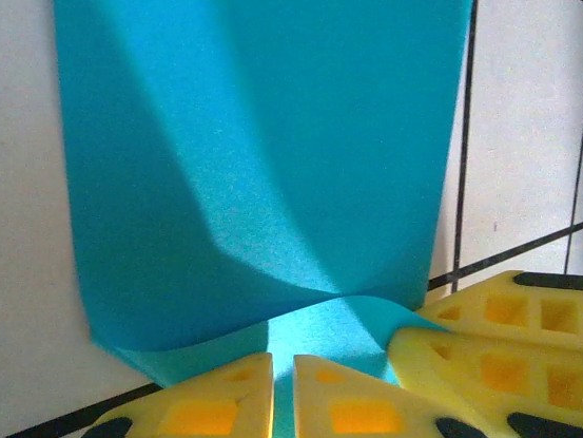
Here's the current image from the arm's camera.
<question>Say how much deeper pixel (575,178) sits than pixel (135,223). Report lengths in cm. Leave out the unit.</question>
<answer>12.3</answer>
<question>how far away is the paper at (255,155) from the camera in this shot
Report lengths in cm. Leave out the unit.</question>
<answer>8.7</answer>
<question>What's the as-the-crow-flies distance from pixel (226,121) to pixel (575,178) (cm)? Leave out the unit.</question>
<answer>18.5</answer>
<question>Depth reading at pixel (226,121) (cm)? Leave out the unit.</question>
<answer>8.2</answer>
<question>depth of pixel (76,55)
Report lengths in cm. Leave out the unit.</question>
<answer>6.4</answer>
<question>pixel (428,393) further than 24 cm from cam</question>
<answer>No</answer>
